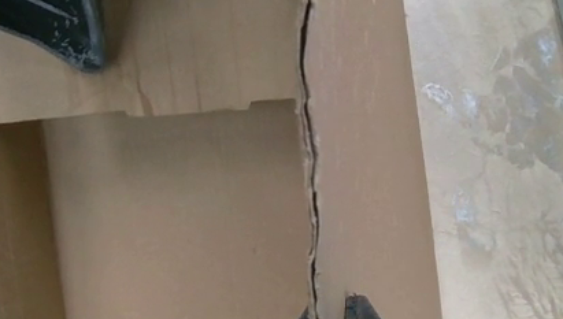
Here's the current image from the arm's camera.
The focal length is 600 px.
Question: Which is further into the scene, the surface at (x=181, y=54) or the surface at (x=111, y=162)?
Answer: surface at (x=111, y=162)

Question: Which is closer: the surface at (x=230, y=58), the surface at (x=114, y=240)?
Answer: surface at (x=230, y=58)

Question: what is distance of the surface at (x=517, y=95) to the camera
(Unit: inches)
Answer: 16.0

Question: Camera distance of the surface at (x=56, y=232) (inches)?
Answer: 14.1

Question: Quick one: depth of the surface at (x=521, y=251) (inches)?
Answer: 15.2

